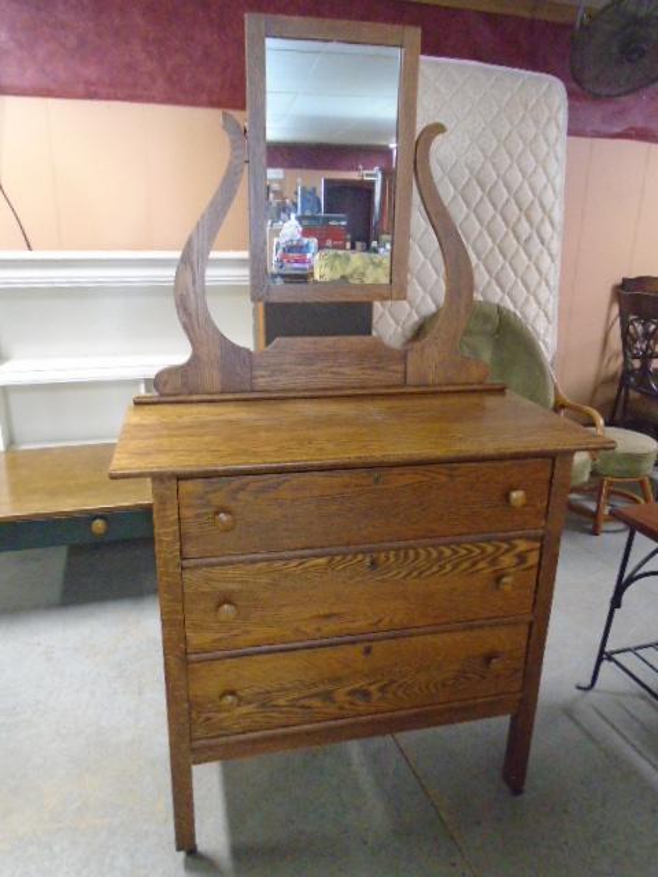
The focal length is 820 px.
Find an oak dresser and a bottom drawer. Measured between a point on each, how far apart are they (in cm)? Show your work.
Oak dresser: pixel (344, 495), depth ~ 152.5 cm
Bottom drawer: pixel (352, 678), depth ~ 166.6 cm
Offset in the image plane ~ 38.2 cm
Depth offset = 166.6 - 152.5 = 14.1 cm
Straight-line distance = sqrt(offset in the image plane**2 + depth offset**2) = sqrt(38.2**2 + 14.1**2) = 40.7 cm
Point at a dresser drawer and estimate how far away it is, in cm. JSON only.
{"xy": [359, 506], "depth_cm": 154.2}
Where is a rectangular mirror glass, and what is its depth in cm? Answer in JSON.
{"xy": [329, 158], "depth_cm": 176.4}
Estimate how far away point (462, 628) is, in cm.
169.2
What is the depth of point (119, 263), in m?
2.600
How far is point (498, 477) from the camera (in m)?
1.590
